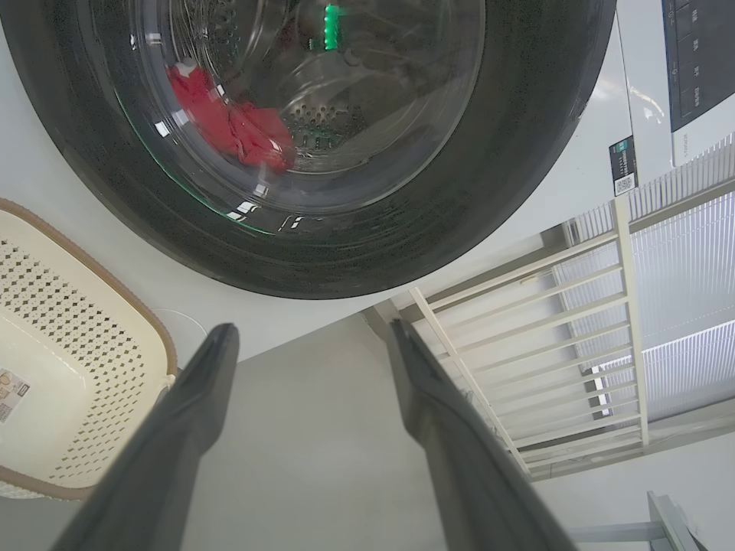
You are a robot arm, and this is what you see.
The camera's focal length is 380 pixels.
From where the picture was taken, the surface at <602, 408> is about 2497 millimetres away.
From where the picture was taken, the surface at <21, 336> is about 405 millimetres away.
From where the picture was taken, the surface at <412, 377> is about 82 millimetres away.
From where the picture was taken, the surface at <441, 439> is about 70 millimetres away.
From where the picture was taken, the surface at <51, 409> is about 401 millimetres away.
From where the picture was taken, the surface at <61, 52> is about 278 millimetres away.
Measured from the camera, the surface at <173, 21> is 345 millimetres away.
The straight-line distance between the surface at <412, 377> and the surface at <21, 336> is 545 millimetres.
